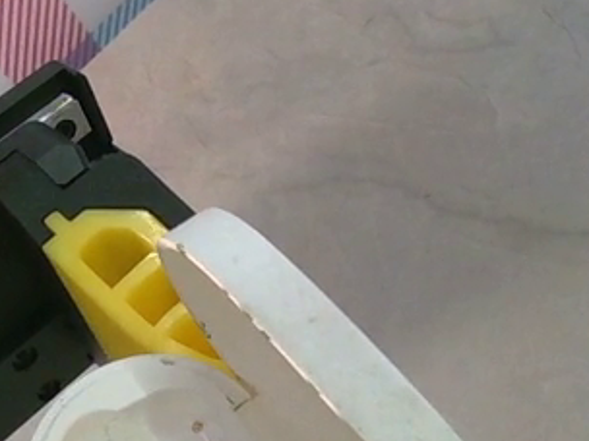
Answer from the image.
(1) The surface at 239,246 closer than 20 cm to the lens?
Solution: Yes.
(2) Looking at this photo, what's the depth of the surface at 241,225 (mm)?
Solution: From where the picture was taken, the surface at 241,225 is about 90 mm away.
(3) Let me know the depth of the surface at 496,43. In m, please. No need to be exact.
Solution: The surface at 496,43 appears at a camera distance of 0.49 m.
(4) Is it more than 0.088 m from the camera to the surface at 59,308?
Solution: Yes.
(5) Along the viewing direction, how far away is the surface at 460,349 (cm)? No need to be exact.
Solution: The depth of the surface at 460,349 is 39 cm.
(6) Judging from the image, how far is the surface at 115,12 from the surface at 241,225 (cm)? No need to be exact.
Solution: Going straight from the surface at 115,12 to the surface at 241,225 covers 69 cm.
